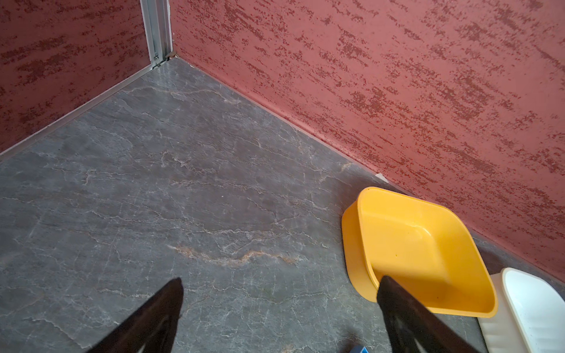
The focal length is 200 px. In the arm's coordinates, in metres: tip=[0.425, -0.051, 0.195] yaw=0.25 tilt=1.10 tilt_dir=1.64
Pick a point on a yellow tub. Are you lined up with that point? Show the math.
Yellow tub: at (407, 239)
Going straight down, the gripper lands at: (225, 310)
Gap right in the image ~ 0.328 m
Gap up in the image ~ 0.108 m
Image right, in the arm's axes = (cos(yaw), sin(yaw)) = (cos(0.25), sin(0.25)) = (0.969, 0.247)
Image up, in the arm's axes = (-sin(yaw), cos(yaw)) = (-0.247, 0.969)
Move = gap right * image right + gap up * image up = 0.328 * (0.969, 0.247) + 0.108 * (-0.247, 0.969) = (0.291, 0.186) m
Target = tip + move = (0.425, -0.051) + (0.291, 0.186) = (0.716, 0.135) m
Distance to move = sqrt(0.291**2 + 0.186**2) = 0.345 m
Lined up (within 0.02 m)? 0.345 >= 0.02, so no
